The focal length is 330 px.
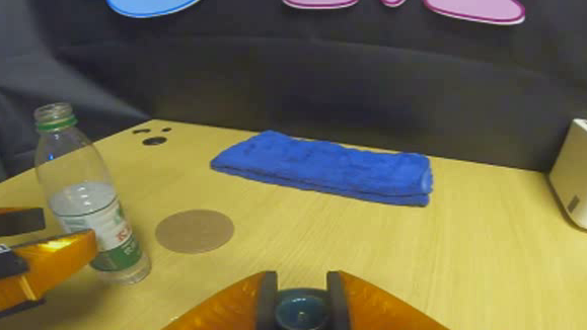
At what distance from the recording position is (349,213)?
44.5 centimetres

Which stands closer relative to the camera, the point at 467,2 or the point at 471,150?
the point at 467,2

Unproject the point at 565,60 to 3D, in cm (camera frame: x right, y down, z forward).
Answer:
(48.3, -21.1, 39.6)

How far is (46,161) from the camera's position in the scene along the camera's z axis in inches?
8.10

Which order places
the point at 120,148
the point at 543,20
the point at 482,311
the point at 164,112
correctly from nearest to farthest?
1. the point at 482,311
2. the point at 543,20
3. the point at 120,148
4. the point at 164,112

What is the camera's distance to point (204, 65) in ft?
2.05

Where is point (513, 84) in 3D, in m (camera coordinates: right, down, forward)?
(0.391, -0.162, 0.464)

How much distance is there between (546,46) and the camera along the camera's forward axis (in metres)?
0.40

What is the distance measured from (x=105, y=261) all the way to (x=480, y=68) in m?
0.62

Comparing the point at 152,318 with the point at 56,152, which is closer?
the point at 56,152

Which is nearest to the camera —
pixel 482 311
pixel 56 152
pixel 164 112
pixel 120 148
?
pixel 56 152

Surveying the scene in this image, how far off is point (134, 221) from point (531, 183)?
0.69 metres

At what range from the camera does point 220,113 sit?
706 mm

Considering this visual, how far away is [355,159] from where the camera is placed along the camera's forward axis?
1.805 ft

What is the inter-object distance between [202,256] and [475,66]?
54.0 centimetres

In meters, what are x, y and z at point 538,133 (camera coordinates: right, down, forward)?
(0.476, -0.069, 0.496)

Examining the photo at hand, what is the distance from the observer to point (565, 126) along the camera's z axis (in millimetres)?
464

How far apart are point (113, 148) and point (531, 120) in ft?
2.90

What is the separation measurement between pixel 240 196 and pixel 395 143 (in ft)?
1.07

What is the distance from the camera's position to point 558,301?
9.64 inches

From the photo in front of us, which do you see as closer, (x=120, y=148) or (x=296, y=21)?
(x=296, y=21)

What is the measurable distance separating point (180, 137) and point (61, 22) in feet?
1.72

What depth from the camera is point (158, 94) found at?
719mm
